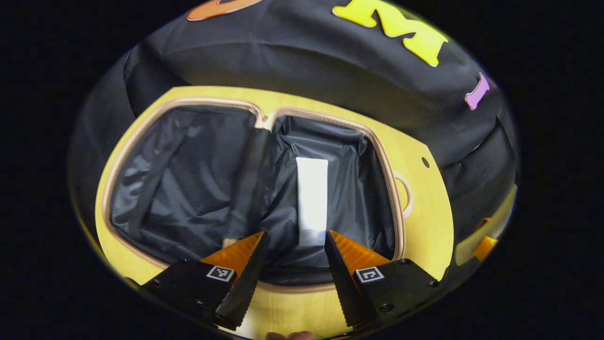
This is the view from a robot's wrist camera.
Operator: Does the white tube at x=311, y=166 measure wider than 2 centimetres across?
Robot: yes
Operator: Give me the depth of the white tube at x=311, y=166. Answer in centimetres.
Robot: 26.4
